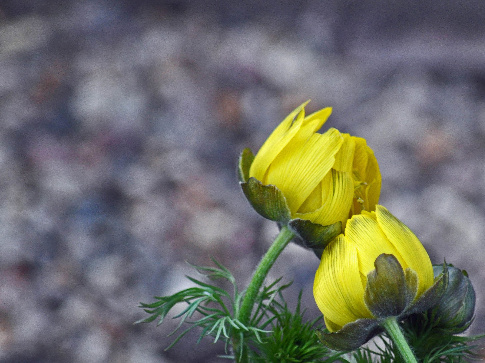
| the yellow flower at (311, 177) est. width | 1.5 in |
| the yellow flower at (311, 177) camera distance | 9.8 in |
